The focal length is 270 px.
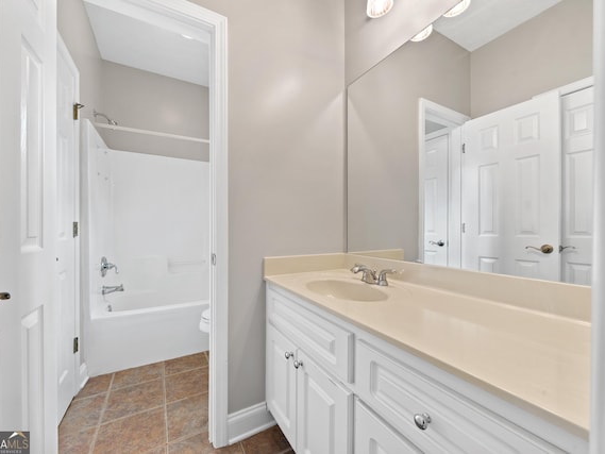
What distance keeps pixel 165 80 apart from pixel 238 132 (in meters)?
2.18

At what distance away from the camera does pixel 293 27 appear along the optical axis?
151cm

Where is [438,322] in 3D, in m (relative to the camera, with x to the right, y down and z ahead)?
(0.40, 0.28, 0.79)

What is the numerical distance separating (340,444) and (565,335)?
2.34 ft

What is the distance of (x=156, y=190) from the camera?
2.82m

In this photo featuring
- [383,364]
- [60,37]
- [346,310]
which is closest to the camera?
[383,364]

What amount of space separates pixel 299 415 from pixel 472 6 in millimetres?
1767

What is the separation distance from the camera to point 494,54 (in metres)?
0.99

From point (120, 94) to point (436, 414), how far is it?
3394 millimetres

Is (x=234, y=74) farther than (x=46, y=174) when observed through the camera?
Yes

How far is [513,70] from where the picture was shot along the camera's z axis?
37.0 inches

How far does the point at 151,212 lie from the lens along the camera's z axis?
9.19 feet

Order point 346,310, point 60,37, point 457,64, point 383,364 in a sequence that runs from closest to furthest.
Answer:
1. point 383,364
2. point 346,310
3. point 457,64
4. point 60,37

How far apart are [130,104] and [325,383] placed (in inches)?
121

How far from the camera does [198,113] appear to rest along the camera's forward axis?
3.02 metres

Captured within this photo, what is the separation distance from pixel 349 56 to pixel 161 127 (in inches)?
84.9

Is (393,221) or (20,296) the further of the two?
(393,221)

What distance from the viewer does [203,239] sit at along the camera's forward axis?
3.06 metres

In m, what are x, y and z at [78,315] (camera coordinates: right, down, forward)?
(-1.39, 0.54, 1.63)

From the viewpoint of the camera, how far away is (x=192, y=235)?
9.91ft

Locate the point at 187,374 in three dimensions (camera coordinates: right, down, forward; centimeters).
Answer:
(-80, 103, 185)

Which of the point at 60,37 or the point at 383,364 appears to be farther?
the point at 60,37

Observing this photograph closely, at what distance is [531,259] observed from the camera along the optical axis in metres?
0.90
